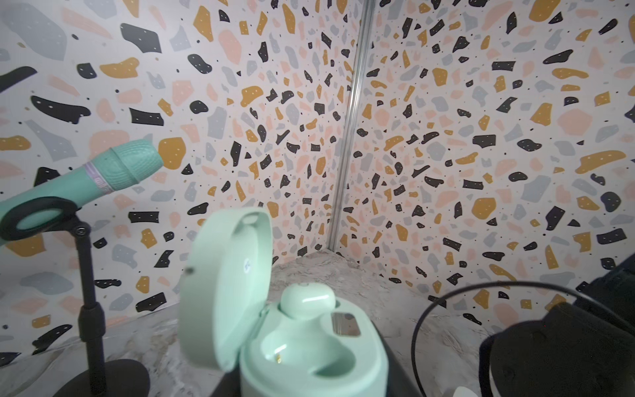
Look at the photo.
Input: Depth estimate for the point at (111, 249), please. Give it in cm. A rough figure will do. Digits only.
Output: 43
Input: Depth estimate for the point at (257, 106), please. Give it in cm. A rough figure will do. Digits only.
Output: 58
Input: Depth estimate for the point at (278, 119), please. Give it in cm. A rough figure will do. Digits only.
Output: 64
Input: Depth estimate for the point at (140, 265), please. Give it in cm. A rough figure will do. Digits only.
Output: 48
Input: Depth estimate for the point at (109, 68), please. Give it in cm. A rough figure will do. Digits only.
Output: 36
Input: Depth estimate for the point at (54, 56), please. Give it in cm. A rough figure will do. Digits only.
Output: 32
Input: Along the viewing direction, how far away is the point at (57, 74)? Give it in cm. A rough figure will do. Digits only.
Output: 32
